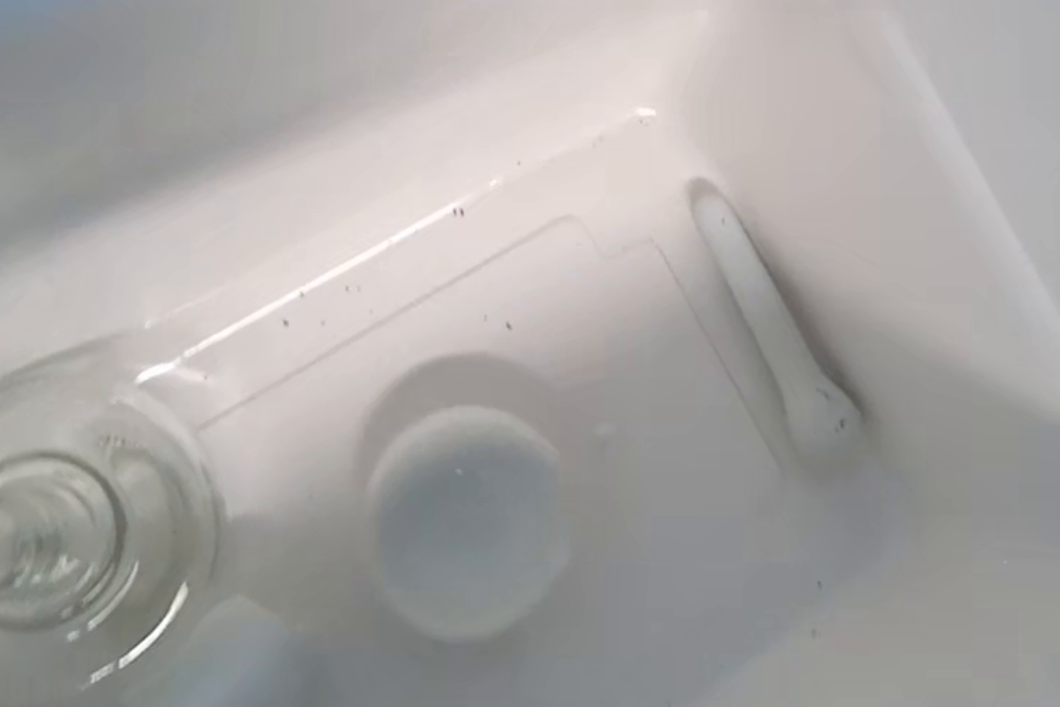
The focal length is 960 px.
If the white pestle started tipping sideways toward the white cup, which side of the white pestle, left or right as the camera sees it, would need a brace? Answer: left
If a sideways scanning beam hits the white cup after the white pestle, is it travelling toward the left or right? Answer: left
